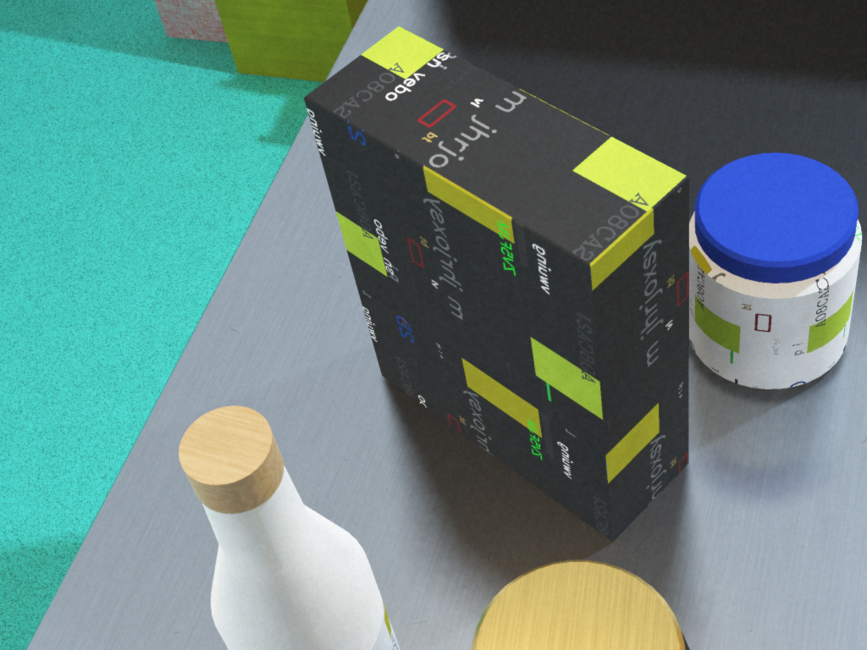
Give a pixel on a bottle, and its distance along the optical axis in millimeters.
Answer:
[277,548], 452 millimeters

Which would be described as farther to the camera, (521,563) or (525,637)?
(521,563)

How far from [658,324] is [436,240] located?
0.326ft

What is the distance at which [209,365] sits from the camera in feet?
2.48

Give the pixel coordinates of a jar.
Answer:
(772, 270)

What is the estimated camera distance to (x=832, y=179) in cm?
64.7

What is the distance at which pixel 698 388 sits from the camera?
69.9 centimetres

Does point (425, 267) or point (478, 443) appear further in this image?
point (478, 443)

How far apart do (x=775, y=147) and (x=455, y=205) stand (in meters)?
0.33

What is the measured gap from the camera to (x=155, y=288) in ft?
6.44

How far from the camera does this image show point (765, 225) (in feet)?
2.08

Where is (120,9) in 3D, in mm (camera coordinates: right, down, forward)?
(-553, -558, 2411)

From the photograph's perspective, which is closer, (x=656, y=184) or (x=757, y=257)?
(x=656, y=184)

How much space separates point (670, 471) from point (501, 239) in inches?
7.27

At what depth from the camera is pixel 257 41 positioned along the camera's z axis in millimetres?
2173

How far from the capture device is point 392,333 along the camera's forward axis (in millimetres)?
682

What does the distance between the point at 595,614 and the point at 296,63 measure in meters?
1.78

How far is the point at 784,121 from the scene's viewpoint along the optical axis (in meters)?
0.81

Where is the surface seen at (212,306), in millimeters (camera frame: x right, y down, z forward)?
(-127, -10, 784)
